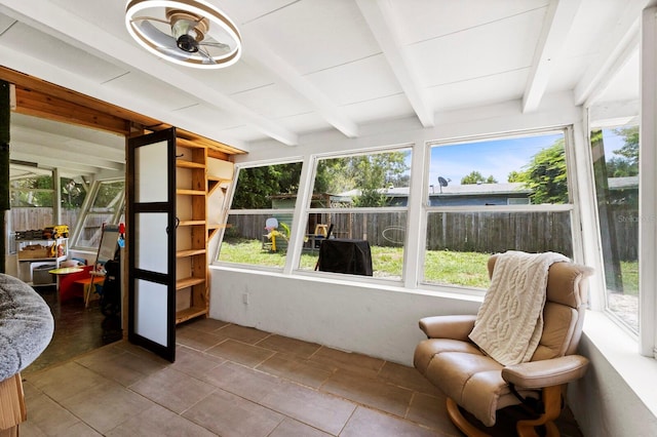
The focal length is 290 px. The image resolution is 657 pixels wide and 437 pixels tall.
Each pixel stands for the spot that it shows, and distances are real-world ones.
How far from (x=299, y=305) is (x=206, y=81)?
226 centimetres

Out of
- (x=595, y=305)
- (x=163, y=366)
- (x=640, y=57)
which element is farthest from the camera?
(x=163, y=366)

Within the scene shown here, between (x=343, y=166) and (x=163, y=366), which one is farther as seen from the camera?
(x=343, y=166)

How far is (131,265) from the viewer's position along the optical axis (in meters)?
2.99

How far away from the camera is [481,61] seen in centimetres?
190

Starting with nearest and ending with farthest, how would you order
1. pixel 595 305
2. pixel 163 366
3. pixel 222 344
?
pixel 595 305 → pixel 163 366 → pixel 222 344

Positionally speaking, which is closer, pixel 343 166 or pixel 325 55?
pixel 325 55

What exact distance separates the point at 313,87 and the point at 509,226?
2038 millimetres

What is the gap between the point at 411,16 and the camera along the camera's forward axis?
4.93 feet

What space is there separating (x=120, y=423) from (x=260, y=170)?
117 inches

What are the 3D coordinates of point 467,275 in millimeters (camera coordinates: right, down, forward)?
(1262, 517, 2588)

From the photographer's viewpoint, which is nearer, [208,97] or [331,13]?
[331,13]

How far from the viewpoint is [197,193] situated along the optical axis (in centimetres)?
348

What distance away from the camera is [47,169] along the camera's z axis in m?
5.38

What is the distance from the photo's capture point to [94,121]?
8.57 ft

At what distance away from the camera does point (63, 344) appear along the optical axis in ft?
9.38

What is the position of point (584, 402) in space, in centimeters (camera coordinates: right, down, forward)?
(152, 109, 169)

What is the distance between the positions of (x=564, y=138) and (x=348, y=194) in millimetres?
1990

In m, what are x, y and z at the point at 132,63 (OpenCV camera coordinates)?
(-1.25, -0.99, 1.82)

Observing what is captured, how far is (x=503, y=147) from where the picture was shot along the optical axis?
259 cm

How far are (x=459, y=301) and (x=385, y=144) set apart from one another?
65.5 inches

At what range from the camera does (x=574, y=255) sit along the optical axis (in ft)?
7.38

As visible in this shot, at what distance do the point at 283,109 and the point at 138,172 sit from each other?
1673 mm
